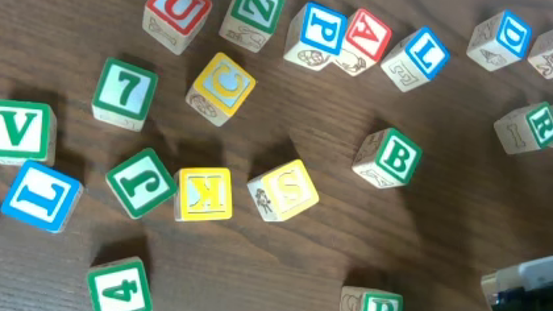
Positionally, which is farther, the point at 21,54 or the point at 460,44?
the point at 460,44

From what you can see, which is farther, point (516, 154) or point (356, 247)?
point (516, 154)

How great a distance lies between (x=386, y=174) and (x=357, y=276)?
7.6cm

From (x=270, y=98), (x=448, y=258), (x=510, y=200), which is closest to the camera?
(x=270, y=98)

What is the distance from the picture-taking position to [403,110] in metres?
0.343

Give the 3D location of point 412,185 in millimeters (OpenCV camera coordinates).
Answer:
(104, 23, 336)

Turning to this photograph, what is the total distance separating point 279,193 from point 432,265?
150 mm

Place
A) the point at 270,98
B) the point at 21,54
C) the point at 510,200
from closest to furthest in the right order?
the point at 21,54 → the point at 270,98 → the point at 510,200

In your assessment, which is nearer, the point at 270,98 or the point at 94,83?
the point at 94,83

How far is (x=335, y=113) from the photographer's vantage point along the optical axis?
1.051ft

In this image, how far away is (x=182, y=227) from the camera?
26.8 centimetres

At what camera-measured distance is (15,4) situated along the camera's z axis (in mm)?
253

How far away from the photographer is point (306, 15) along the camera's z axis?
288mm

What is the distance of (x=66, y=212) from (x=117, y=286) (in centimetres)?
4.8

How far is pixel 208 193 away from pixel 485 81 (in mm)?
266

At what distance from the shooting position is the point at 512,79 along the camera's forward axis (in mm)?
390

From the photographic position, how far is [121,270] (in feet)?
0.732

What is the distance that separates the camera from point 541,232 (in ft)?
1.238

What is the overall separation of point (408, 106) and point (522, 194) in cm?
13.2

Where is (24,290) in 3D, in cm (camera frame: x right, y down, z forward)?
(-14.4, 7.7, 23.0)

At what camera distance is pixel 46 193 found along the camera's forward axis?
8.49 inches

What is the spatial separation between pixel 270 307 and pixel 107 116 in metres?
0.160

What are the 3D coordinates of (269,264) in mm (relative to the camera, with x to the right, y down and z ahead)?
(-5, 73, 285)
